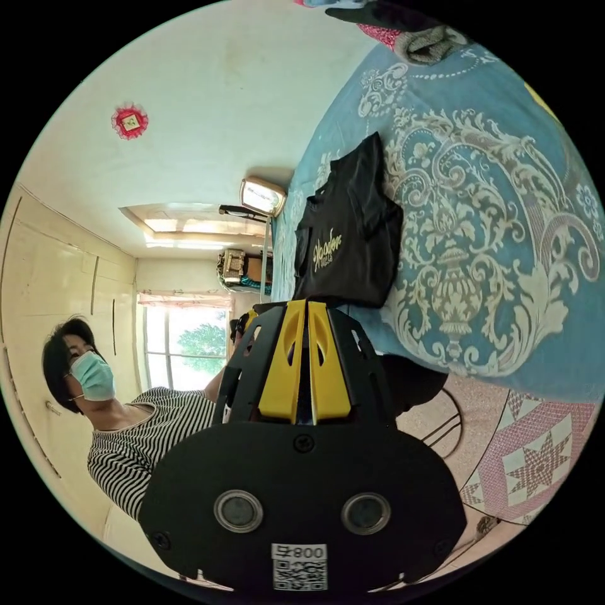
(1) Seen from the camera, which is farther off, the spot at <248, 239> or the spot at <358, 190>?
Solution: The spot at <248, 239>
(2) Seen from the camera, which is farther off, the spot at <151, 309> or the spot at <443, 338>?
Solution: The spot at <151, 309>
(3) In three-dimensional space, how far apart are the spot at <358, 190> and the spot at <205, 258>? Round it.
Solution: 9 ft
